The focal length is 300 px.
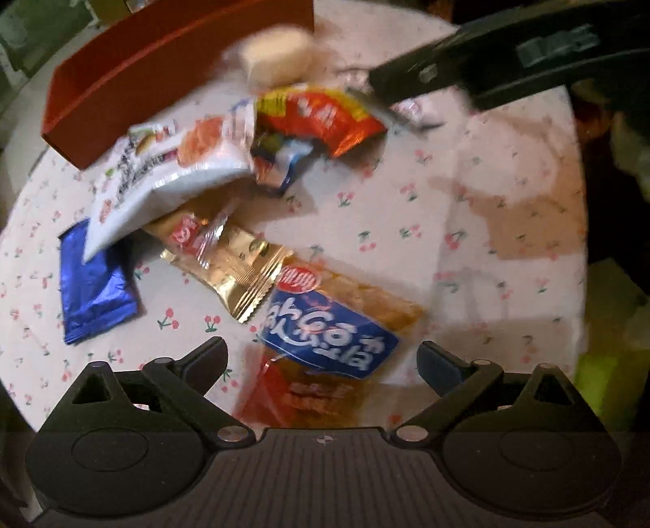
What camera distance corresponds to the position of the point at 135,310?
6.76 inches

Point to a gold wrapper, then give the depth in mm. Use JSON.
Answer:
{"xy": [237, 270], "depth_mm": 171}

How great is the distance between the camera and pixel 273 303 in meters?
0.144

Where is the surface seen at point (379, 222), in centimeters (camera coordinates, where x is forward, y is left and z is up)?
(18.9, -3.5, 3.3)

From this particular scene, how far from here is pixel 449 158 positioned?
0.201m

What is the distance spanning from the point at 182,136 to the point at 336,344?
0.509 feet

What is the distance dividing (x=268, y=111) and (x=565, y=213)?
241 mm

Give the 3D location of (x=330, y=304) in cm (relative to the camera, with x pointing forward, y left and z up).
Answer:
(13.6, -0.3, -1.4)

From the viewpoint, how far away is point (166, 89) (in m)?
0.216

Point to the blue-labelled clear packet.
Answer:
[331,325]

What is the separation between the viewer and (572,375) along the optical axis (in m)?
0.151

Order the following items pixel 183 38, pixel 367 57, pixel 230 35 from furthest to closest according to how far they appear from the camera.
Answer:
pixel 367 57, pixel 230 35, pixel 183 38

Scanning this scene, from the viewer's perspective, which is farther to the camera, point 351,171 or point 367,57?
point 367,57

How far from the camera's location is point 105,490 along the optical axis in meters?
0.034

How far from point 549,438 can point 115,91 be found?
331 mm

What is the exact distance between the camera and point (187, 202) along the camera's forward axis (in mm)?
162

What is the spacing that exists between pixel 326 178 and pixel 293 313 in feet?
0.346

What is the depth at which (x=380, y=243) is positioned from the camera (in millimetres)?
184

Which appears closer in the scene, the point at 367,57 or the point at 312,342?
the point at 312,342
